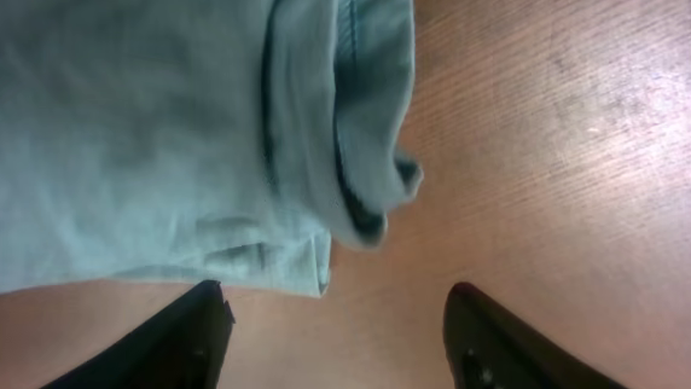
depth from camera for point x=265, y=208 around 15.1 cm
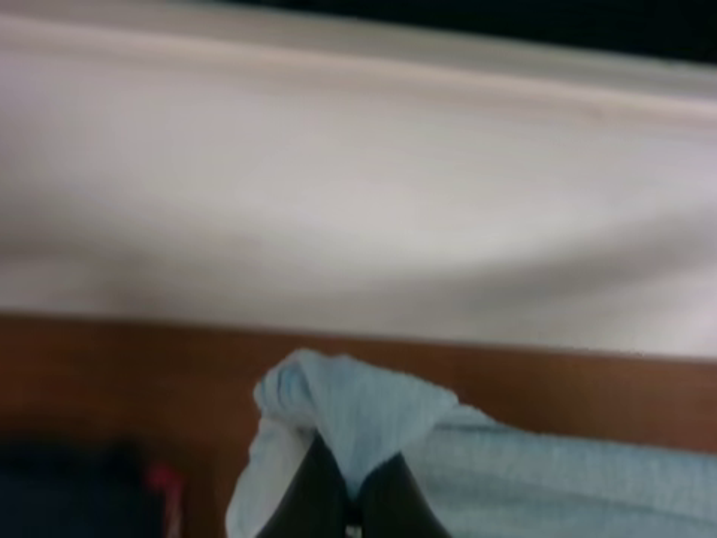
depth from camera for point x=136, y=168 around 42.8 cm
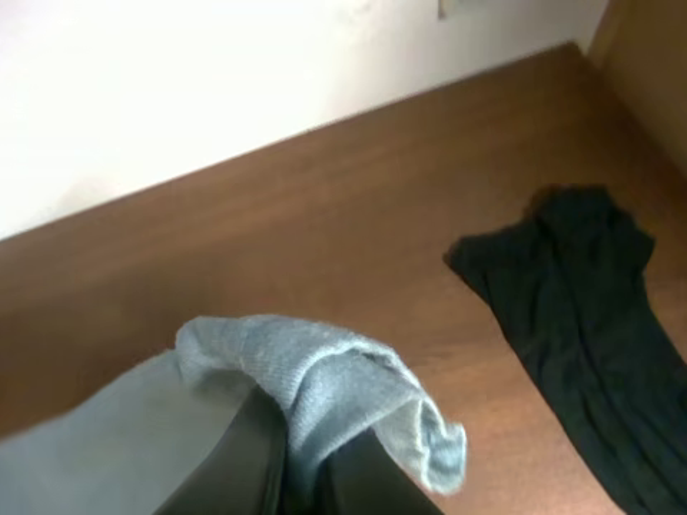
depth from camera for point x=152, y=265 around 70.4 cm
